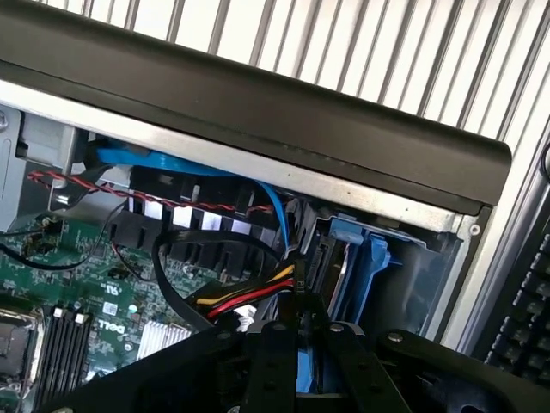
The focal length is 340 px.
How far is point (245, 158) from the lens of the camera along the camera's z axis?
0.508ft

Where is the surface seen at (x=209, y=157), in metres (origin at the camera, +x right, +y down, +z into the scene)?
(-0.030, -0.024, 0.155)

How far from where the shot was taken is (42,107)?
15.4cm

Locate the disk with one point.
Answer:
(309,374)

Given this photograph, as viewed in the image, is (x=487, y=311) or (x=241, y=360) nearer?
(x=241, y=360)

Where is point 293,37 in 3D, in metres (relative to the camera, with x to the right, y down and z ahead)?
(0.017, -0.160, 0.312)

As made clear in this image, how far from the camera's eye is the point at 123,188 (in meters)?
0.237

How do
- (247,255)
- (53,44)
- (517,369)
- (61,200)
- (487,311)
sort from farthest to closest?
(487,311)
(517,369)
(247,255)
(61,200)
(53,44)

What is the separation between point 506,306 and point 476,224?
0.764 feet

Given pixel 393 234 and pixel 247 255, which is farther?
pixel 247 255

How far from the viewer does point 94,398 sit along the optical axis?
7.3 cm

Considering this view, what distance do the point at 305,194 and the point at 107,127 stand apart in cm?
9.6

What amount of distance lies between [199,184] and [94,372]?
0.254m

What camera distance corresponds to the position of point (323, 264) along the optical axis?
0.592 ft

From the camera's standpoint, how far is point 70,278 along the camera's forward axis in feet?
1.066

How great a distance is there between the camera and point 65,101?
153 millimetres

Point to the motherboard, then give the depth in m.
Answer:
[95, 293], 0.328 m

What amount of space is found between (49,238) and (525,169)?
1.524ft

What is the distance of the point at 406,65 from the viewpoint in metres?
0.313
